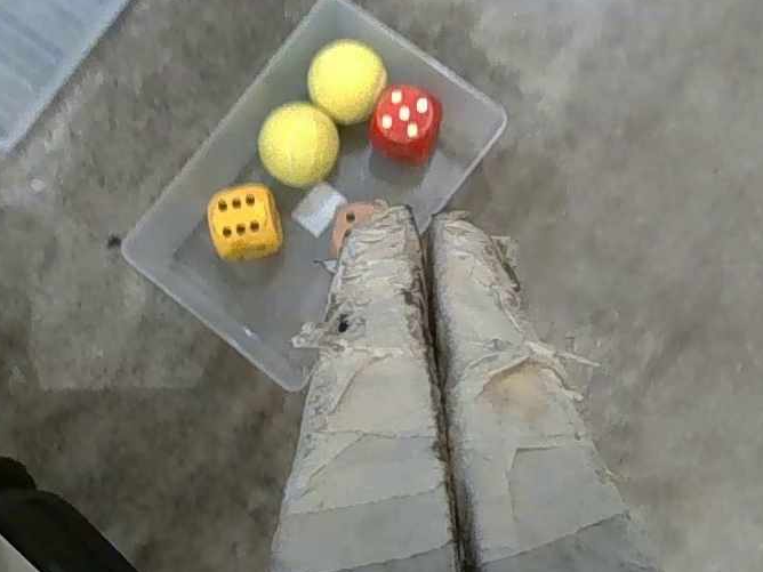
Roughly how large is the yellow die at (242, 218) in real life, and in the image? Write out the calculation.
Actual span ≈ 5.9 cm
Endpoints: (235, 186), (252, 259)
Span in pixels = √((252 − 235)² + (259 − 186)²) = 75 px
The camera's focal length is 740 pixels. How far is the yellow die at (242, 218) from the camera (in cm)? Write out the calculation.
Depth = focal length × actual span ÷ span in pixels = 740 × 5.9 ÷ 75 = 58.2 cm
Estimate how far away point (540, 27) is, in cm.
64.5
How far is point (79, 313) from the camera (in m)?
0.636
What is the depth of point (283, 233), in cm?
63.1
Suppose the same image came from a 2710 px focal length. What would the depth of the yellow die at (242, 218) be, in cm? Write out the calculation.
Depth = focal length × actual span ÷ span in pixels = 2710 × 5.9 ÷ 75 = 213.2 cm
